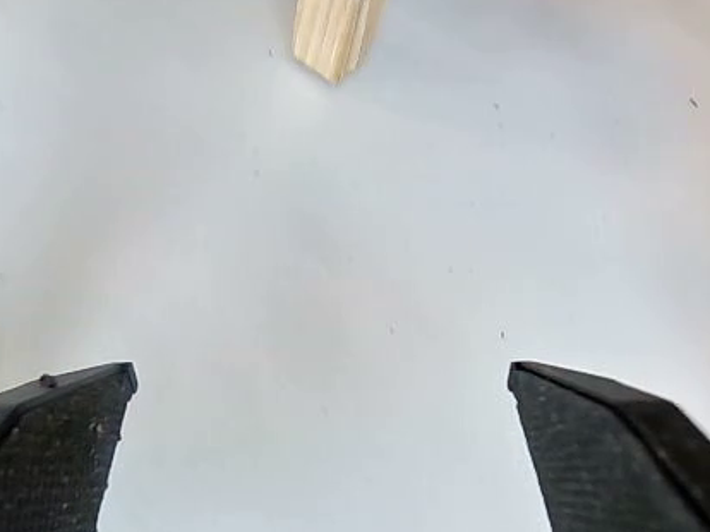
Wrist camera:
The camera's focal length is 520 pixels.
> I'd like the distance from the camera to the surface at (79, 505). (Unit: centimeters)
Around 7.3 cm.
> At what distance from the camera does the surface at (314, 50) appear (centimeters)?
It's 19.9 cm away.
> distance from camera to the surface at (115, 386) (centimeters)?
Roughly 8.6 cm from the viewpoint.
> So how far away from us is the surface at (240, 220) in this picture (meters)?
It's 0.153 m away.
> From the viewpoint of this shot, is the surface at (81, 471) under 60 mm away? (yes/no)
no
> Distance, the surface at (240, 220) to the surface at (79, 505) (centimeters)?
About 9.5 cm.
